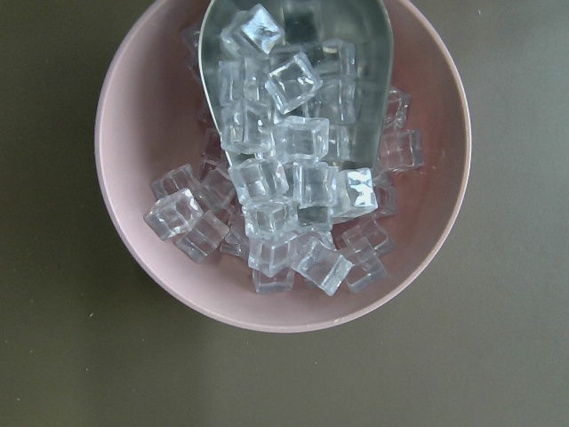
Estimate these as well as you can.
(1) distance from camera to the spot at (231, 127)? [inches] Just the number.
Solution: 8.7
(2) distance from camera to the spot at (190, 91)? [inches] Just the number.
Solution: 10.9
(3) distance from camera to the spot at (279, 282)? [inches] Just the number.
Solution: 10.3
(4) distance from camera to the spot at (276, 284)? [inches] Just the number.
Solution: 10.3
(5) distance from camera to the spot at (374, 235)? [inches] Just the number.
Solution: 9.8
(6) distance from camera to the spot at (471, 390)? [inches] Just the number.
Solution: 13.1
